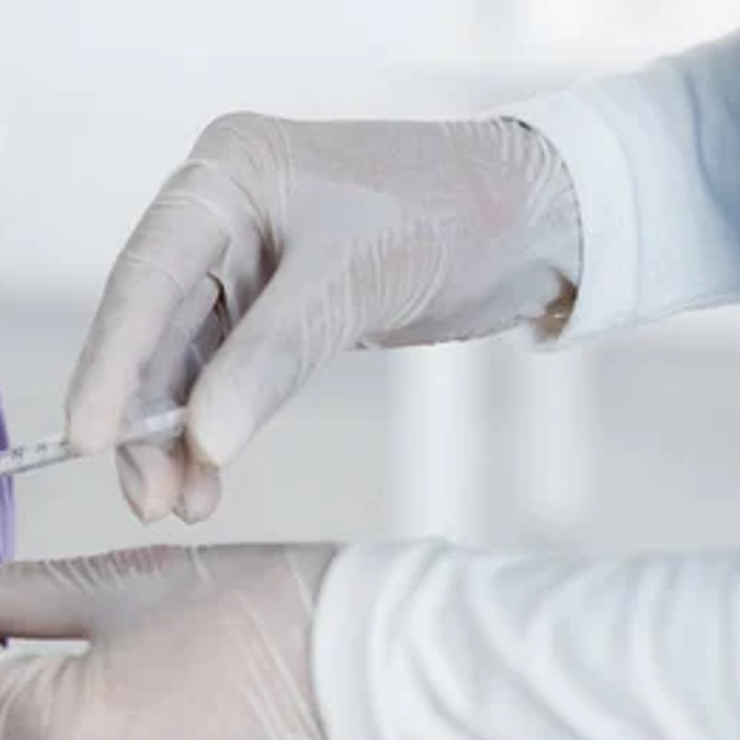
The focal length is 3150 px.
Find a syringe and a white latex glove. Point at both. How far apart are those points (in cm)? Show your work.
Syringe: at (24, 460), depth: about 72.9 cm
White latex glove: at (313, 279), depth: about 81.4 cm
Gap in the image plane: about 9.1 cm
Depth gap = 81.4 - 72.9 = 8.5 cm
Distance = sqrt(gap in the image plane^2 + depth gap^2) = sqrt(9.1^2 + 8.5^2) = 12.5 cm
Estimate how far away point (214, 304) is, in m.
0.844
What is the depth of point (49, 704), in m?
0.733
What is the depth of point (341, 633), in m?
0.726
